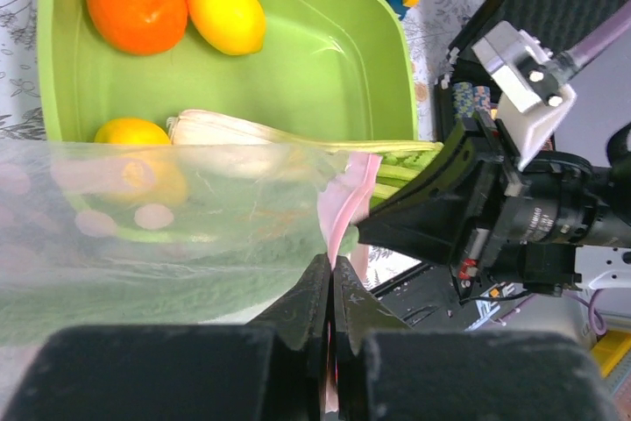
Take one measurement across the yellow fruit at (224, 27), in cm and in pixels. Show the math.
Actual span ≈ 6.8 cm
Endpoints: (196, 27), (265, 27)
Span in pixels = 265 − 196 = 69 px
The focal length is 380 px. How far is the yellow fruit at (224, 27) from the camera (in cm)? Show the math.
Distance from the camera = focal length × actual span ÷ span in pixels = 380 × 6.8 ÷ 69 = 37.4 cm
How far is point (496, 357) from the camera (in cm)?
3.2
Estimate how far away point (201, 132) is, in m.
0.34
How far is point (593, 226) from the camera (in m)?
0.24
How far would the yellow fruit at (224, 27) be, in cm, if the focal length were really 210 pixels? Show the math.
Distance from the camera = focal length × actual span ÷ span in pixels = 210 × 6.8 ÷ 69 = 20.7 cm
